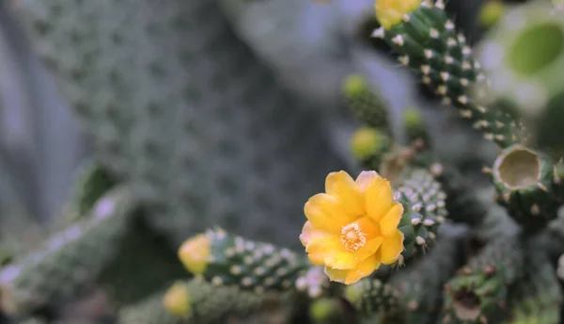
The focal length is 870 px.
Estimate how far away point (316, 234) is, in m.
0.275
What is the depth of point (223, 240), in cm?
34.1
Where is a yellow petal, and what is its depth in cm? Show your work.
Position in the image: (326, 213)
Edges: (305, 202), (348, 223)
Size in the image = sqrt((348 - 305)^2 + (223 - 202)^2) = 48 px
Actual size ≈ 1.5 cm
Depth = focal length * actual size / size in the image = 870 * 1.5 / 48 = 27.2 cm
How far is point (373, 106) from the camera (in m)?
0.387
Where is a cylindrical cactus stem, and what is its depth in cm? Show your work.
Position in the image: (242, 262)
Edges: (179, 250), (304, 271)
Size in the image = sqrt((304 - 179)^2 + (271 - 250)^2) = 127 px
Actual size ≈ 4.9 cm
Depth = focal length * actual size / size in the image = 870 * 4.9 / 127 = 33.6 cm
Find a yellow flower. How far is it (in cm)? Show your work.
Position in the image: (352, 226)
Edges: (336, 281), (369, 171)
Size in the image = sqrt((369 - 336)^2 + (281 - 171)^2) = 115 px
Actual size ≈ 3.5 cm
Depth = focal length * actual size / size in the image = 870 * 3.5 / 115 = 26.5 cm
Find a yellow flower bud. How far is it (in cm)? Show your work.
Position in the image: (195, 253)
Edges: (192, 272), (200, 234)
Size in the image = sqrt((200 - 192)^2 + (272 - 234)^2) = 39 px
Actual size ≈ 1.5 cm
Depth = focal length * actual size / size in the image = 870 * 1.5 / 39 = 33.5 cm
